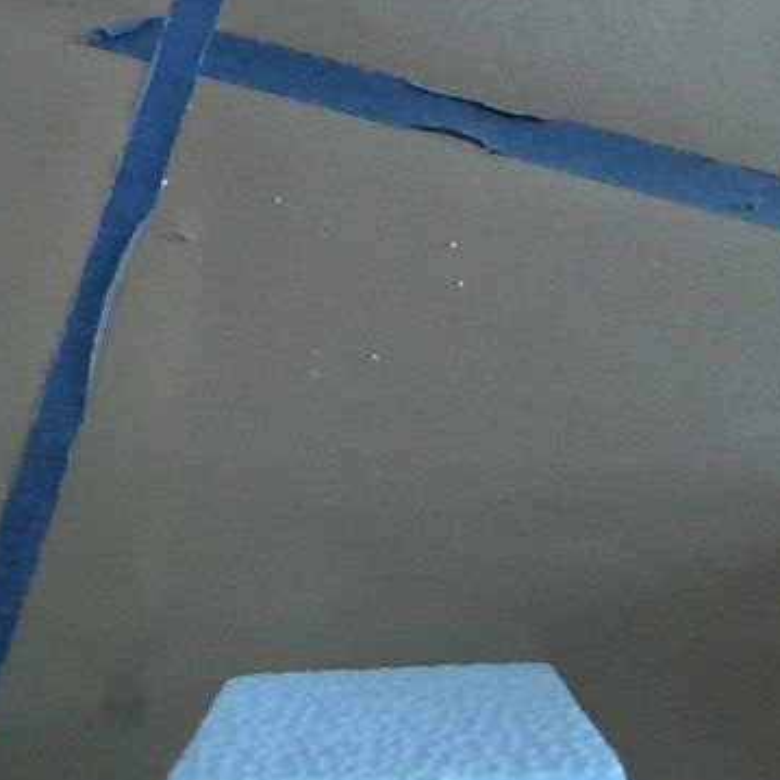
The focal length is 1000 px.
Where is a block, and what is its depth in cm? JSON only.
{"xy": [450, 757], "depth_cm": 13.5}
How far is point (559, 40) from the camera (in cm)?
19.4
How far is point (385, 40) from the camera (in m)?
0.197
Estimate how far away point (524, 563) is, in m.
0.185
